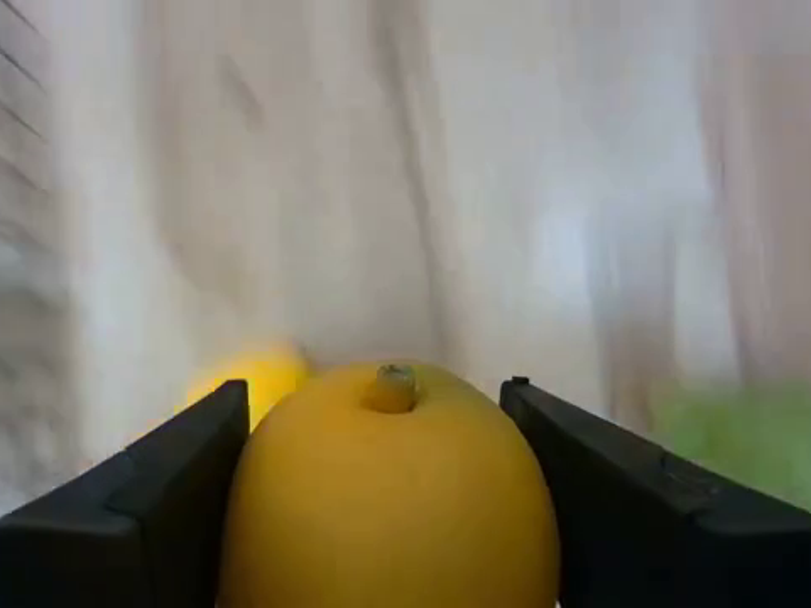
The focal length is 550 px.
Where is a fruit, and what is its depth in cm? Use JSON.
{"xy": [392, 515], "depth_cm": 7.0}
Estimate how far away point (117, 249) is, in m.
0.259
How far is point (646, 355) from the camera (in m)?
0.194
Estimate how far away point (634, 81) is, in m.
0.197
